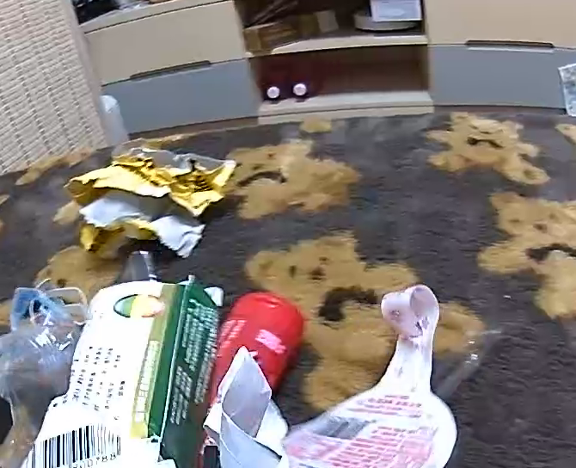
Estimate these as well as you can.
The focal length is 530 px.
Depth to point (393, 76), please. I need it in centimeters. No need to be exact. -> That's 151 centimeters.
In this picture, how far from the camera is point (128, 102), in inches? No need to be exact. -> Around 61 inches.
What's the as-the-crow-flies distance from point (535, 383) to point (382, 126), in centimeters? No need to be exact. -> Roughly 30 centimeters in a straight line.
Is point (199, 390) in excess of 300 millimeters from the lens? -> no
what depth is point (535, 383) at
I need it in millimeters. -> Looks like 201 millimeters.
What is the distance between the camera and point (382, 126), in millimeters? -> Looks like 461 millimeters.
